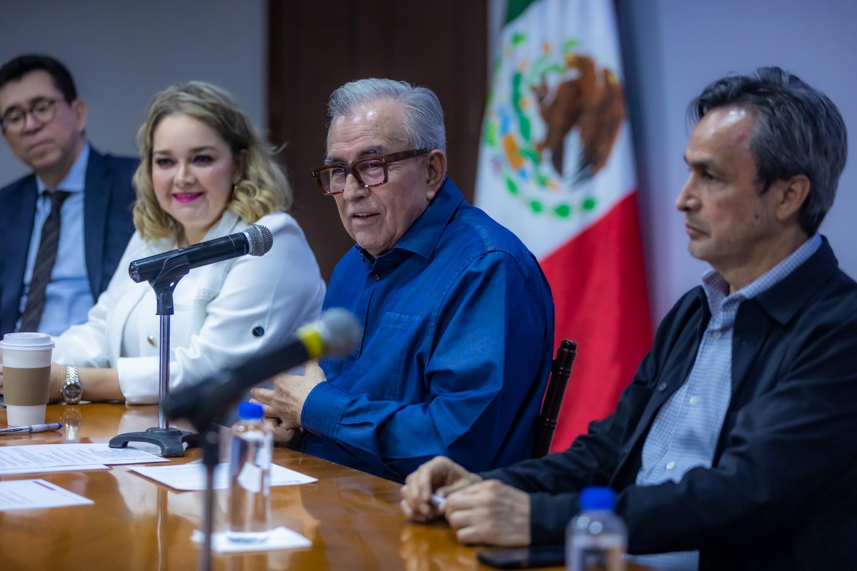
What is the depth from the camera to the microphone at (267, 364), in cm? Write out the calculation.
Edge pixels: (171, 419), (358, 320)
Real span across the view ~ 24.2 cm
Apparent span = sqrt((358 - 171)**2 + (419 - 320)**2) = 212 px
Focal length ~ 2830 px
Depth = focal length * real span / apparent span = 2830 * 24.2 / 212 = 323.0 cm
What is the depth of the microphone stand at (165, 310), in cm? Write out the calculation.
Edge pixels: (185, 253), (139, 442)
Real span across the view ~ 30.0 cm
Apparent span = sqrt((185 - 139)**2 + (442 - 253)**2) = 195 px
Depth = focal length * real span / apparent span = 2830 * 30.0 / 195 = 435.4 cm
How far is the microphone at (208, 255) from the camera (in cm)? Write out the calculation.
Edge pixels: (130, 278), (272, 234)
Real span across the view ~ 22.8 cm
Apparent span = sqrt((272 - 130)**2 + (278 - 234)**2) = 149 px
Depth = focal length * real span / apparent span = 2830 * 22.8 / 149 = 433.0 cm
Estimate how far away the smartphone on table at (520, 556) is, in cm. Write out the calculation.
Edge pixels: (478, 561), (564, 553)
Real span across the view ~ 11.9 cm
Apparent span = sqrt((564 - 478)**2 + (561 - 553)**2) = 86 px
Depth = focal length * real span / apparent span = 2830 * 11.9 / 86 = 391.6 cm
